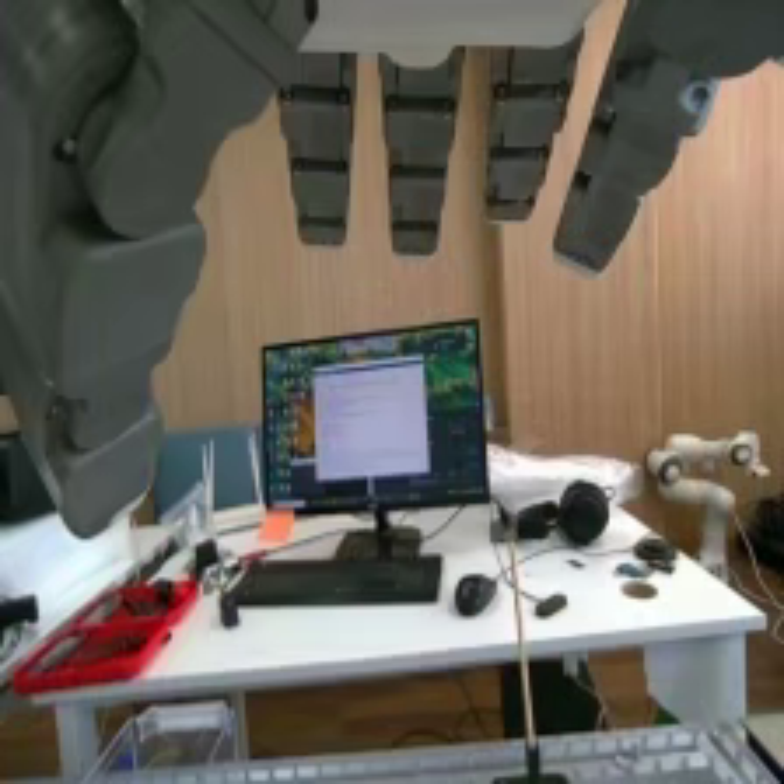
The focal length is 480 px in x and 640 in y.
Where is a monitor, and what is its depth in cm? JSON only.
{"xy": [379, 421], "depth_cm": 112.1}
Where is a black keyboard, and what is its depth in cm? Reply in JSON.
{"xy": [267, 582], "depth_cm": 99.5}
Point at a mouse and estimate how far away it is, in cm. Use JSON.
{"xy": [474, 593], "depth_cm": 84.3}
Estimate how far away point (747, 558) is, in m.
2.628
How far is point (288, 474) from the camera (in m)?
1.149
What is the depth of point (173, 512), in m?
1.148
